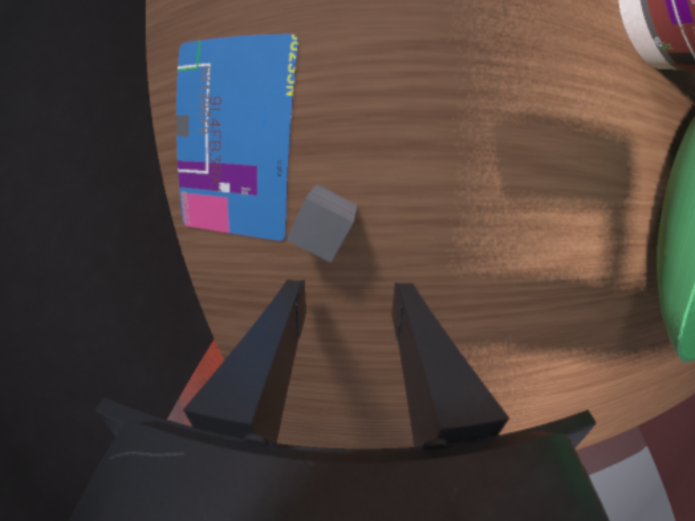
Looking at this frame, how far are the fingertips from the cube at (322, 223)? (in centimetres)
3.9 cm.
Tell me how far into the scene the card at (235, 133) sits, measured from the camera. (in centimetres)
10.8 cm.
The card at (235, 133), left or right of the fingertips, and how much? (in centimetres)
Left: 4.6 cm.
Say which of the spot at pixel (273, 170) and the spot at pixel (93, 362) is closer to the gripper's fingertips.
The spot at pixel (273, 170).
Robot, how far forward along the approach axis is the spot at pixel (106, 288) from your fingertips? (in centimetres)
10.7 cm.
